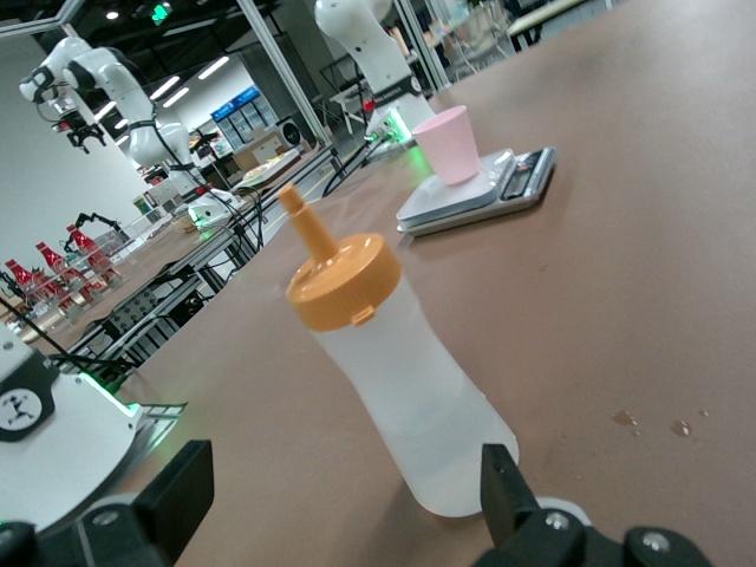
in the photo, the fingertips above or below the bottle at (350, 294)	Below
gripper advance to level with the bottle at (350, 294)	1 inch
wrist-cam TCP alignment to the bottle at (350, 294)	Left by 0 inches, up by 2 inches
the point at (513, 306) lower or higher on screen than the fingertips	Higher
